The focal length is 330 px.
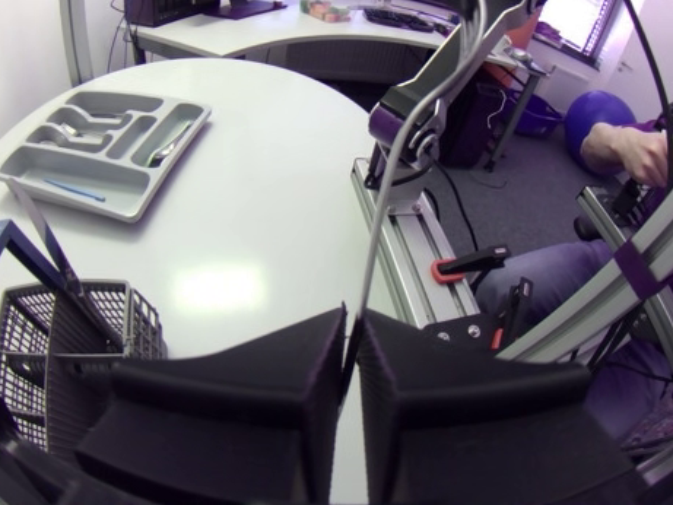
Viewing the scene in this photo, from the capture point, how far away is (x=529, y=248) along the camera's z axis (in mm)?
1484

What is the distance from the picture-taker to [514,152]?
2.05 metres

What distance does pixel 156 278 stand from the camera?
0.36m

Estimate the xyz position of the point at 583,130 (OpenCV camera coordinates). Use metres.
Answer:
(1.930, -0.917, 1.929)

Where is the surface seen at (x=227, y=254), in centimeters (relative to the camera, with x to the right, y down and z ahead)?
(-13.5, 0.4, 39.3)

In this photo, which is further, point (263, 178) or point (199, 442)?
point (263, 178)

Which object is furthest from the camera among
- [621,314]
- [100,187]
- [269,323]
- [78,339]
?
[100,187]

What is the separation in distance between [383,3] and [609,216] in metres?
1.64

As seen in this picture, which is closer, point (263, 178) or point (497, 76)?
point (263, 178)

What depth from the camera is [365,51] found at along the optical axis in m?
2.00

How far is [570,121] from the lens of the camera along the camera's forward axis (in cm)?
206.2

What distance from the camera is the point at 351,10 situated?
51.27 inches

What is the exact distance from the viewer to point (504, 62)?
4.133 feet

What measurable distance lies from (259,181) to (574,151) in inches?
106.67

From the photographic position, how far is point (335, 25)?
1.08 metres

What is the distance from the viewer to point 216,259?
1.270 feet

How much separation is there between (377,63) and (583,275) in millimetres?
2067

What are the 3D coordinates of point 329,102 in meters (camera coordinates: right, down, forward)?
(-0.018, -0.318, 0.654)

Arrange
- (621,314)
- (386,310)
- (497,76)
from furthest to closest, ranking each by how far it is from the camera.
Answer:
(497,76) → (386,310) → (621,314)

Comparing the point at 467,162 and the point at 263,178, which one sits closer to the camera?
the point at 263,178

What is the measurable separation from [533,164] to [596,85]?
1.54 m

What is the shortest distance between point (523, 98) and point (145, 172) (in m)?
1.84
